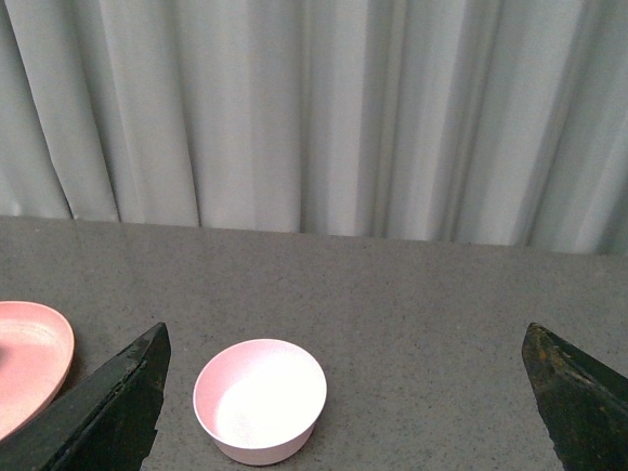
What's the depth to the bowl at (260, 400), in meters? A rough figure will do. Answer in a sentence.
The camera is separated from the bowl at (260, 400) by 0.44 meters.

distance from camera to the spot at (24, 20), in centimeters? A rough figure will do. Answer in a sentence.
The z-distance from the camera to the spot at (24, 20) is 56 centimeters.

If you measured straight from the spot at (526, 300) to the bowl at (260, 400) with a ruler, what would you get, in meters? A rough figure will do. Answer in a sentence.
distance from the spot at (526, 300) to the bowl at (260, 400) is roughly 0.38 meters

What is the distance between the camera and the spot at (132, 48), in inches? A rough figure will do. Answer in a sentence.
The spot at (132, 48) has a depth from the camera of 23 inches.

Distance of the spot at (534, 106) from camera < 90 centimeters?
yes

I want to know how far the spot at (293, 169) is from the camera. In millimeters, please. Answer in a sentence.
The range from the camera to the spot at (293, 169) is 686 millimeters.

